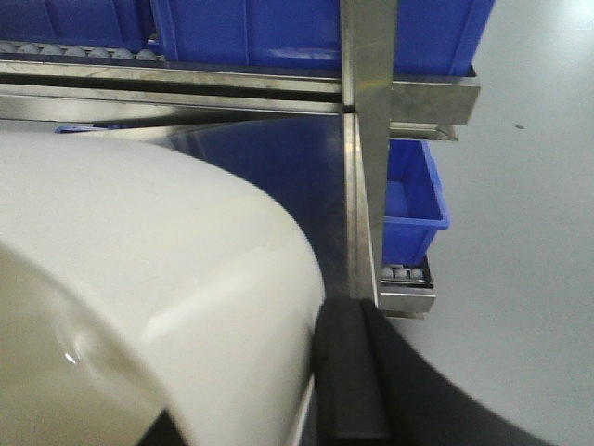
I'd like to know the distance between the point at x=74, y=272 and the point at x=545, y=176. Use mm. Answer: approximately 1797 millimeters
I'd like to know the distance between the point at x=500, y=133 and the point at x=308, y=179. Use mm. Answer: approximately 1503 millimeters
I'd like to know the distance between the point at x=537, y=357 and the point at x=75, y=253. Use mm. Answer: approximately 1359 millimeters
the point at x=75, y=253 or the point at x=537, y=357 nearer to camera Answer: the point at x=75, y=253
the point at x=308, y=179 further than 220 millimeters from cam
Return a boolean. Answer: true
